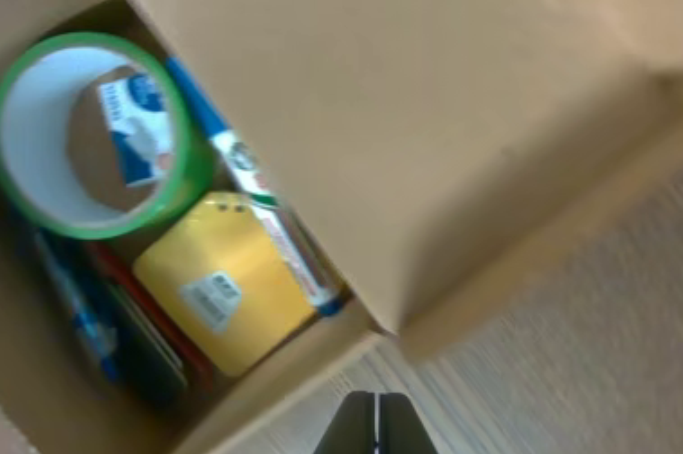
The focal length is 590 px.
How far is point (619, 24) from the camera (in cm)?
20.1
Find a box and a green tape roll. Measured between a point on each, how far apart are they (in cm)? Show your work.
Box: at (455, 42), depth ≈ 20.3 cm
Green tape roll: at (74, 58), depth ≈ 26.3 cm
Offset across the image ≈ 16.5 cm
Depth offset = 26.3 − 20.3 = 6.0 cm
Total distance = √(offset across the image² + depth offset²) = √(16.5² + 6.0²) = 17.6 cm
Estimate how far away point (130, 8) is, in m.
0.280
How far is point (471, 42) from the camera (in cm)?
20.3
